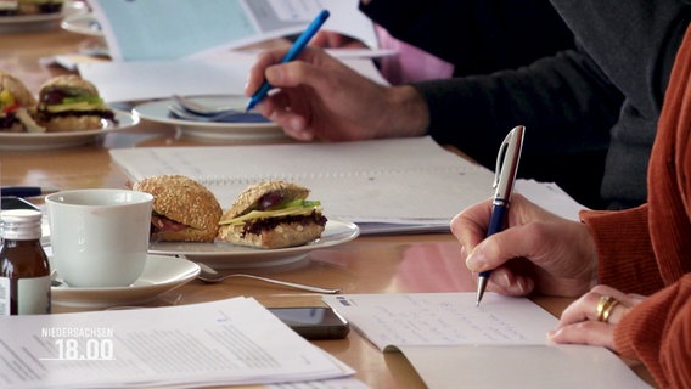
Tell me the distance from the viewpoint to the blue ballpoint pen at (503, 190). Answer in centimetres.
It's roughly 157.9 cm from the lens.
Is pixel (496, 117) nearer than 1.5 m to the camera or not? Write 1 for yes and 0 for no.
0
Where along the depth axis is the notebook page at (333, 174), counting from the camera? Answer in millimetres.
About 1990 mm.
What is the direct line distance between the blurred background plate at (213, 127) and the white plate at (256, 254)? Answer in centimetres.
About 62.9 cm, straight-line.
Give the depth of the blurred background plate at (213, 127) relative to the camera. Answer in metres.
Roughly 2.216 m from the viewpoint.
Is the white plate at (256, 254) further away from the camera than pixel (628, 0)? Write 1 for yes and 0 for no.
0
